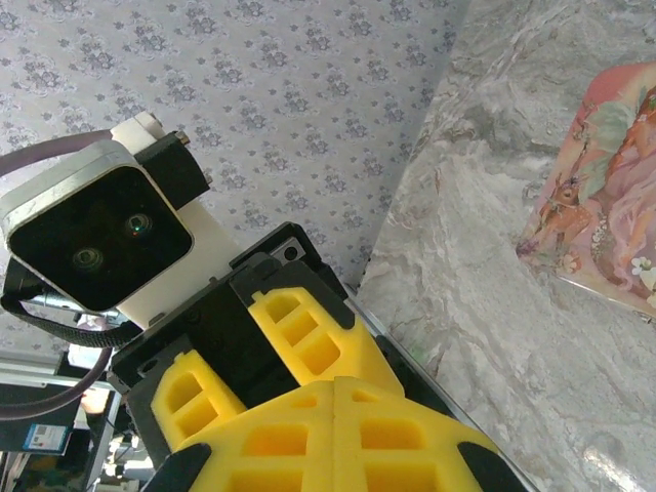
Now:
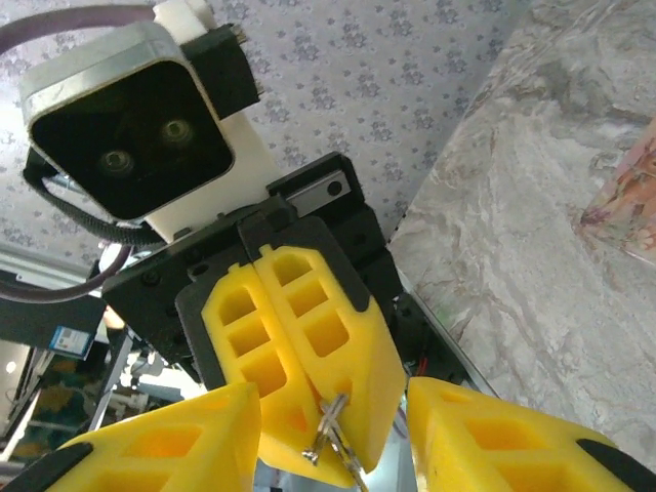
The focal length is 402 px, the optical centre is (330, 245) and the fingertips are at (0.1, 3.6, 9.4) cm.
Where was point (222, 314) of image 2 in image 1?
[170, 402]
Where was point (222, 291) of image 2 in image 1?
[169, 381]
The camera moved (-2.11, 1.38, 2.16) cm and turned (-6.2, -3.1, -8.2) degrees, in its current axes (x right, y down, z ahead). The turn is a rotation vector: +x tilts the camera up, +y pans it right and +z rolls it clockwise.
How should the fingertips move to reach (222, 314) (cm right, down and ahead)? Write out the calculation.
Match in image 1: (170, 402)
Lens distortion: small
With the camera's turn undone = (170, 402) rotated by (6.2, 3.1, 8.2) degrees = (183, 330)
Parallax in x = 183 - 222 = -39 px
Pixels from centre = 183 - 330 = -147 px
Depth = (focal length × move right - pixels from centre × move ahead) / parallax = (402 × (-2.11) - (-147) × 2.16) / (-39) = (-848.22 - (-317.52)) / (-39) = -530.7 / (-39) = 13.6 cm
Right of the camera = (x - centre x) × depth / focal length = (222 - 330) × 13.6 / 402 = -3.7 cm
Down from the camera = (y - centre y) × depth / focal length = (314 - 245) × 13.6 / 402 = 2.3 cm
From the fingertips = (right, down, depth) - fingertips = (-3.7, 2.3, 13.6) - (0.1, 3.6, 9.4) = (-3.8, -1.3, 4.2) cm
If I closed now, would that point be between the fingertips? no
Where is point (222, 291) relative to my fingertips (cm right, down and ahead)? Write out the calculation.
Match in image 1: (169, 381)
Lens distortion: small
With the camera's turn undone = (169, 381) rotated by (6.2, 3.1, 8.2) degrees = (184, 311)
Parallax in x = 184 - 222 = -38 px
Pixels from centre = 184 - 330 = -146 px
Depth = (focal length × move right - pixels from centre × move ahead) / parallax = (402 × (-2.11) - (-146) × 2.16) / (-38) = (-848.22 - (-315.36)) / (-38) = -532.86 / (-38) = 14.0 cm
Right of the camera = (x - centre x) × depth / focal length = (222 - 330) × 14.0 / 402 = -3.8 cm
Down from the camera = (y - centre y) × depth / focal length = (291 - 245) × 14.0 / 402 = 1.6 cm
From the fingertips = (right, down, depth) - fingertips = (-3.8, 1.6, 14.0) - (0.1, 3.6, 9.4) = (-3.9, -2.0, 4.6) cm
If I closed now, would that point be between the fingertips? no
